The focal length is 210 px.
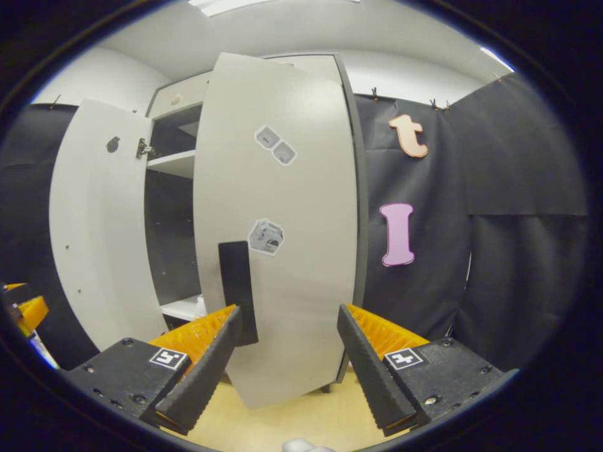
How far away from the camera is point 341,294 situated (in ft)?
1.11

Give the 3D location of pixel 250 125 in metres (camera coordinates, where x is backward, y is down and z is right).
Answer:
(-0.262, -0.172, -0.074)

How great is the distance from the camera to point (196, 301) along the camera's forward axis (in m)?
0.54

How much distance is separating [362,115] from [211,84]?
0.90m

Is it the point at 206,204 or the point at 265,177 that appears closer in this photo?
the point at 206,204

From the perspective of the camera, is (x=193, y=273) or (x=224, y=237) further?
(x=193, y=273)

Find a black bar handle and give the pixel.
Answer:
[238,292]

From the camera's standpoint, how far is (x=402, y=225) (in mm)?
876

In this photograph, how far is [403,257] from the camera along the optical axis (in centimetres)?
87.6

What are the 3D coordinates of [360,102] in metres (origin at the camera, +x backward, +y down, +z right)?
(-0.874, -0.764, 0.340)

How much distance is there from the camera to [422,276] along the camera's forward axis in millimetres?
858

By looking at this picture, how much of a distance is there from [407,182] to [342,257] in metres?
0.76

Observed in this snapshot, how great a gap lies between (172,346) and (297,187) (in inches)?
10.88

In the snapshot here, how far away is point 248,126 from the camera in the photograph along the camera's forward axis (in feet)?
0.85

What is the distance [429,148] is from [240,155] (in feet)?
3.33

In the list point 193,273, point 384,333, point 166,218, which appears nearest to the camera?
point 384,333

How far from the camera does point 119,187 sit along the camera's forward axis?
295 mm

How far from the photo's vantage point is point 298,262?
0.31 metres
